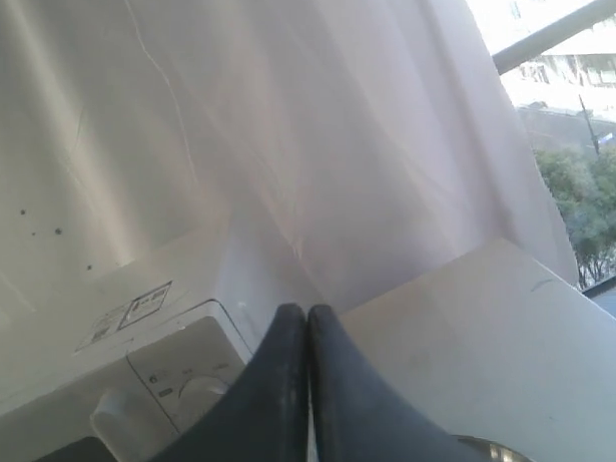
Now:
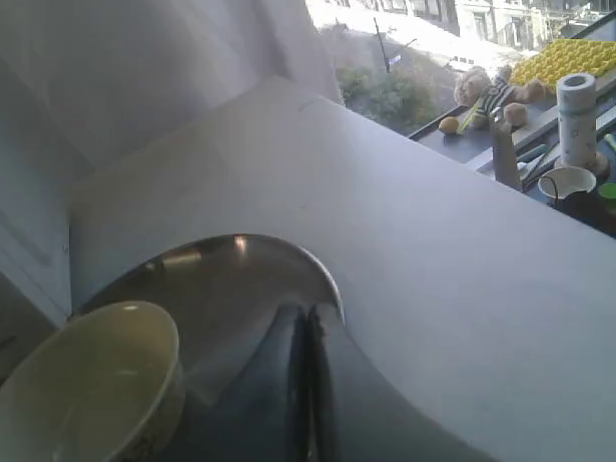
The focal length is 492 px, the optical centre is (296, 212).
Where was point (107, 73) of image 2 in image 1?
[349, 236]
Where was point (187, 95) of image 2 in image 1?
[414, 252]
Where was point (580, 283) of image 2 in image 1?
out of view
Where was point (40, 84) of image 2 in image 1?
[299, 246]
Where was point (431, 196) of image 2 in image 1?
out of view
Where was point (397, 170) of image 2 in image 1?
out of view
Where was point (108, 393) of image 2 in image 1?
out of view
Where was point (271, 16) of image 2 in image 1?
[498, 183]
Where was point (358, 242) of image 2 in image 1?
out of view
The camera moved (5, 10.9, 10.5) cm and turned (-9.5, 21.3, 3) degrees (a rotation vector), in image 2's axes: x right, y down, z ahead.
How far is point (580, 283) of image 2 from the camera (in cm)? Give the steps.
Match in image 1: out of view, so can't triangulate
Estimated depth ≈ 31.1 cm
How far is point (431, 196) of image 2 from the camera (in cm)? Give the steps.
Match in image 1: out of view, so can't triangulate
Estimated depth ≈ 42.7 cm
